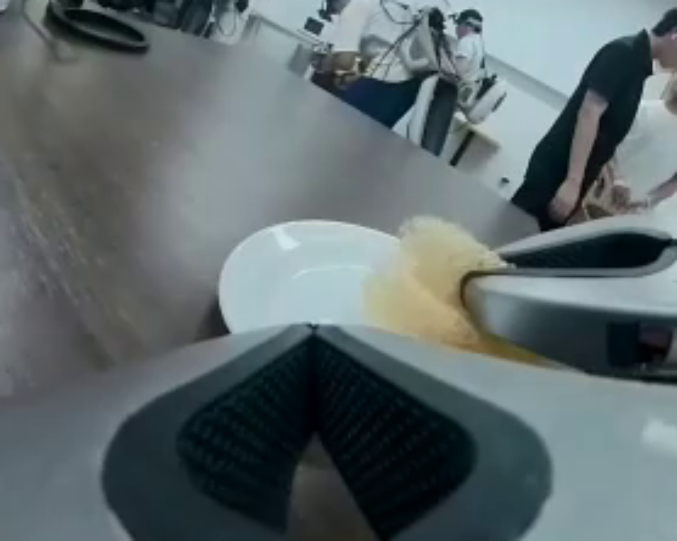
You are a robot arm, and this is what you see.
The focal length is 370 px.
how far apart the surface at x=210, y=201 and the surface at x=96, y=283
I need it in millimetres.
101 millimetres
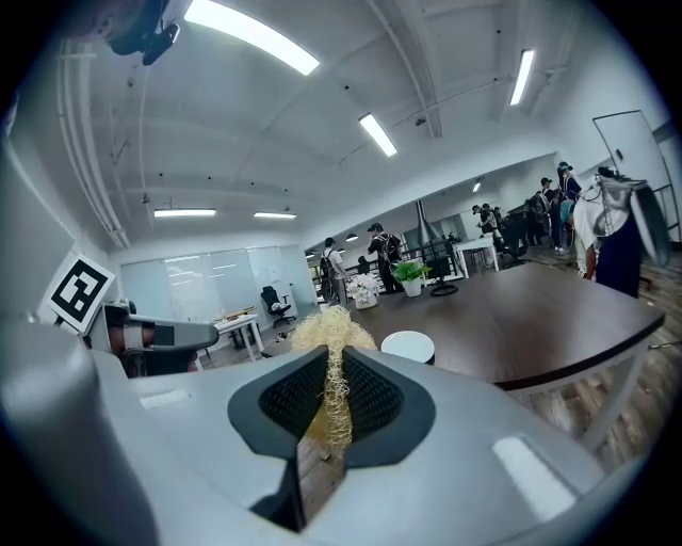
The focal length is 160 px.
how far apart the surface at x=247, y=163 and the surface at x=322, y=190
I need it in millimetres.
2301 millimetres
